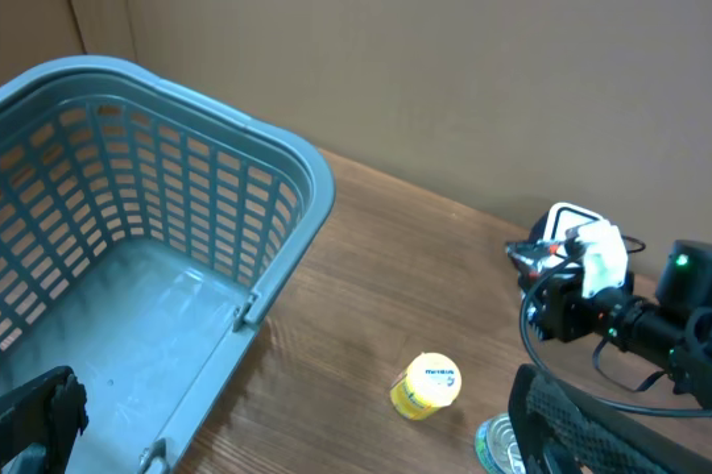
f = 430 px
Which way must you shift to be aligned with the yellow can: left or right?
right
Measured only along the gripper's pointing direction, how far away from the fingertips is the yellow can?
about 271 mm
